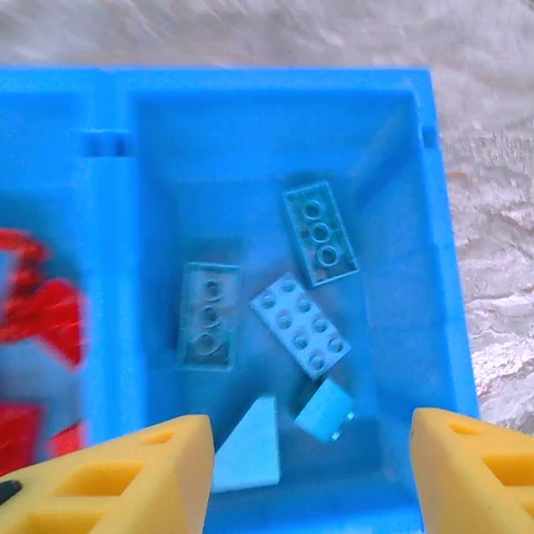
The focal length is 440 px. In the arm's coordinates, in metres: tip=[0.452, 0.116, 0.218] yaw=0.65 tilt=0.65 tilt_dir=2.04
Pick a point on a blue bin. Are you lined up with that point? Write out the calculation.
Blue bin: pixel (142, 172)
Spot straight below the gripper: (271, 380)
Error right in the picture ≈ -0.066 m
Error up in the picture ≈ 0.104 m
Picture right, in the arm's axes = (cos(yaw), sin(yaw)) = (cos(0.65), sin(0.65)) = (0.796, 0.605)
Picture up, in the arm's axes = (-sin(yaw), cos(yaw)) = (-0.605, 0.796)
Move = error right * picture right + error up * picture up = -0.066 * (0.796, 0.605) + 0.104 * (-0.605, 0.796) = (-0.115, 0.043) m
Target = tip + move = (0.452, 0.116) + (-0.115, 0.043) = (0.337, 0.159) m
Distance to move = sqrt((-0.115)^2 + 0.043^2) = 0.123 m
Lined up (within 0.02 m)? 0.123 >= 0.02, so no
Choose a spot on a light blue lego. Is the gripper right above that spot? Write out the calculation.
Light blue lego: pixel (246, 462)
Spot straight below the gripper: (271, 380)
Error right in the picture ≈ -0.016 m
Error up in the picture ≈ -0.043 m
Picture right, in the arm's axes = (cos(yaw), sin(yaw)) = (cos(0.65), sin(0.65)) = (0.796, 0.605)
Picture up, in the arm's axes = (-sin(yaw), cos(yaw)) = (-0.605, 0.796)
Move = error right * picture right + error up * picture up = -0.016 * (0.796, 0.605) + (-0.043) * (-0.605, 0.796) = (0.013, -0.044) m
Target = tip + move = (0.452, 0.116) + (0.013, -0.044) = (0.465, 0.072) m
Distance to move = sqrt(0.013^2 + (-0.044)^2) = 0.046 m
Lined up (within 0.02 m)? 0.046 >= 0.02, so no
